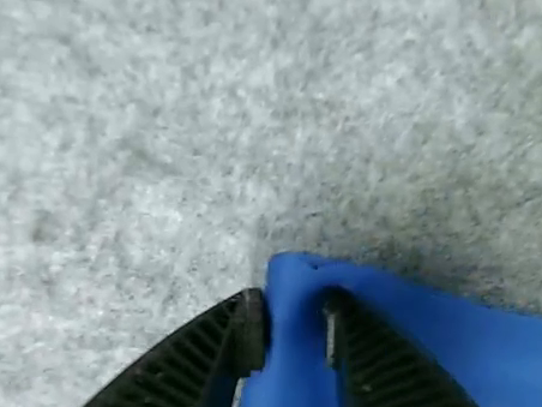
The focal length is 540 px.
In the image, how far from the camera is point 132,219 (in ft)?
0.40

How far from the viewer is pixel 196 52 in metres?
0.11

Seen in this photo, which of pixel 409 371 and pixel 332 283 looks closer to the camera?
pixel 409 371

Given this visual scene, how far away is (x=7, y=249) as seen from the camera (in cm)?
12.3

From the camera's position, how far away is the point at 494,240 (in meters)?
0.12

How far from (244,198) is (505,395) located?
7.9cm

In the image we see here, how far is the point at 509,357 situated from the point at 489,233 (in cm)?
3.0

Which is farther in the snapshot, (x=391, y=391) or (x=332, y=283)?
(x=332, y=283)

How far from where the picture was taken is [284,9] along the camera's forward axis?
0.10m

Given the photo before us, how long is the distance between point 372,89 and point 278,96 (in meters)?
0.02

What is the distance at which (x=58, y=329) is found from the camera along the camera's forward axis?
0.13 meters

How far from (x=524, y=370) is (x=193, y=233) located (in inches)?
3.33

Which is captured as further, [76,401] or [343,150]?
[76,401]

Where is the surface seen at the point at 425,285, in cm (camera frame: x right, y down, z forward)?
(3.6, 1.9, 12.6)

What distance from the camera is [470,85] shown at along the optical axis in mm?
111

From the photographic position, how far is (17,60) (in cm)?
10.8

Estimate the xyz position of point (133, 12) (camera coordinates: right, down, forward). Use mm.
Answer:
(-26, -36, 105)
